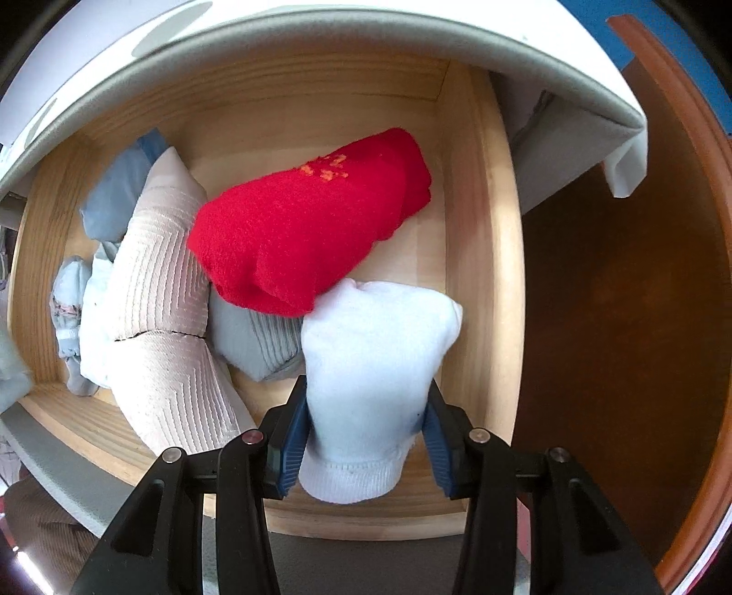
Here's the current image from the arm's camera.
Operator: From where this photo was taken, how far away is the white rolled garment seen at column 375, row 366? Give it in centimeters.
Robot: The camera is 9.6cm from the white rolled garment seen at column 375, row 366.
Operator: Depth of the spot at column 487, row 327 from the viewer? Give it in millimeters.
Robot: It's about 117mm away.
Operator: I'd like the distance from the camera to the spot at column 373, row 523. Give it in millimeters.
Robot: I'd estimate 122mm.
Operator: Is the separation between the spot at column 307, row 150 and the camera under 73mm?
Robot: no
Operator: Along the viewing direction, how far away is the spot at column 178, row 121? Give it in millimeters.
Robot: 175mm or so.
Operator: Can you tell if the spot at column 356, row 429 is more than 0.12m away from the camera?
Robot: no
